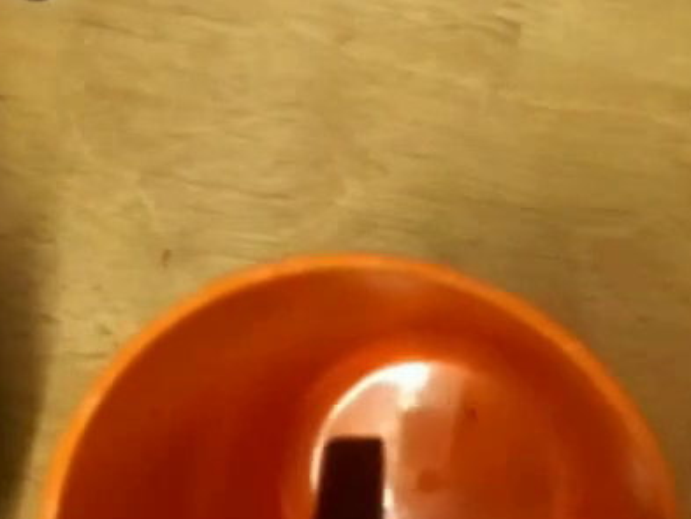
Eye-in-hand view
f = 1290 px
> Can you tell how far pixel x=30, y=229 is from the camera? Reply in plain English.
The depth is 25.0 centimetres.
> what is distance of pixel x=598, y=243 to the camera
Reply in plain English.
I'd say 23.0 centimetres.
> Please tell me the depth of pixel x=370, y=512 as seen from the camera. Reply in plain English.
It's roughly 13.9 centimetres from the lens.
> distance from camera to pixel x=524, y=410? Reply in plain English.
21.3 centimetres or so.
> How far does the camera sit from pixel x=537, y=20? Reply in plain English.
It's about 23.3 centimetres away.
